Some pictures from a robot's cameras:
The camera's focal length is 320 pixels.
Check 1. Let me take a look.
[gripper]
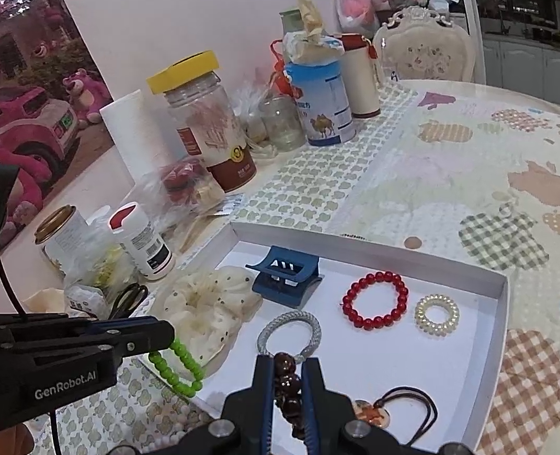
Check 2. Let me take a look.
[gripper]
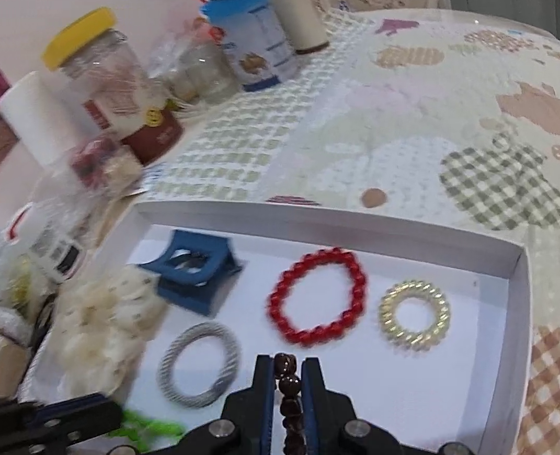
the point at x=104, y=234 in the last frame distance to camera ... 37 cm
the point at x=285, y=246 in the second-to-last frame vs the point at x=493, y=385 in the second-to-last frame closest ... The point at x=493, y=385 in the second-to-last frame
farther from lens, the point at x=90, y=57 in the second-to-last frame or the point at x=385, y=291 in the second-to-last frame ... The point at x=90, y=57 in the second-to-last frame
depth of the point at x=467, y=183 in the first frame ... 40 cm
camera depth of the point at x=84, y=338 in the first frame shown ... 13 cm
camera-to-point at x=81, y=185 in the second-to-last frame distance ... 47 cm
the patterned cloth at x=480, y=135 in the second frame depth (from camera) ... 25 cm
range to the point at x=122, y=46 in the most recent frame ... 37 cm
